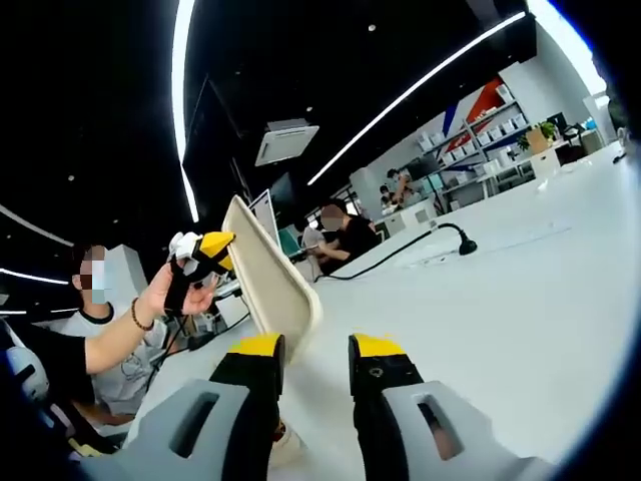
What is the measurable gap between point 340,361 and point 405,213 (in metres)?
3.27

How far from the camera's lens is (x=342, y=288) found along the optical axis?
1.674 ft

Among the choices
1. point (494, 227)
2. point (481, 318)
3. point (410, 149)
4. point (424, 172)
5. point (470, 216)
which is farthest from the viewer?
point (410, 149)

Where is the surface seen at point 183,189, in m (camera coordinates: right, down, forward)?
(-2.388, -0.875, 3.136)

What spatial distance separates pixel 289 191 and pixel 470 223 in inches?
65.38

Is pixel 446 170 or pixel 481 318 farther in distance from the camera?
pixel 446 170

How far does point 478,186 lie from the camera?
3.37 metres

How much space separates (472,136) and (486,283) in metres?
4.61

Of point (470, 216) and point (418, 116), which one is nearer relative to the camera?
point (470, 216)

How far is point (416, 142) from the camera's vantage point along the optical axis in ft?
14.23

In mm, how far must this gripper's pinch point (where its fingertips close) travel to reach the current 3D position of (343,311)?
238

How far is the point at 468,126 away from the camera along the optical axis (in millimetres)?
3046

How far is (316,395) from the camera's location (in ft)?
0.51

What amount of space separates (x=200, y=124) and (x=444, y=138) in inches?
189.51

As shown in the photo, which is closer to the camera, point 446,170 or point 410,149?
point 446,170

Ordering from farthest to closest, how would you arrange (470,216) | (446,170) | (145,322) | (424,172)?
1. (446,170)
2. (424,172)
3. (470,216)
4. (145,322)

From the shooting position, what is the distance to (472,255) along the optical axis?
28.3cm

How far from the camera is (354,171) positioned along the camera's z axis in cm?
593.0

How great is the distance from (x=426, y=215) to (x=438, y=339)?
144.84 inches

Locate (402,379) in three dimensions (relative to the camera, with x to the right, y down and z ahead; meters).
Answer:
(0.032, 0.054, 0.064)

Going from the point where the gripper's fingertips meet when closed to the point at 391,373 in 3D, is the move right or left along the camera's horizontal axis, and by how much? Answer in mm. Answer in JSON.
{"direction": "right", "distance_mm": 18}

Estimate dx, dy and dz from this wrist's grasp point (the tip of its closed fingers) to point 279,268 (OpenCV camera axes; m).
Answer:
(-0.041, -0.033, 0.035)

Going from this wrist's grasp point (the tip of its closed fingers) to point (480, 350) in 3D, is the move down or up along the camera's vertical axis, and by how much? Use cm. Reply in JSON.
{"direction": "down", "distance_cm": 3.0}

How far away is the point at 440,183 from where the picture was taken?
10.271 feet

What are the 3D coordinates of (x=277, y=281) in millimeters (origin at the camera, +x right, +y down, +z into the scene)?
(-31, 33, 161)

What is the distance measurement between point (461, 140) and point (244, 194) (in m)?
4.64

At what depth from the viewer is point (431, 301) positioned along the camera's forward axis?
0.23m
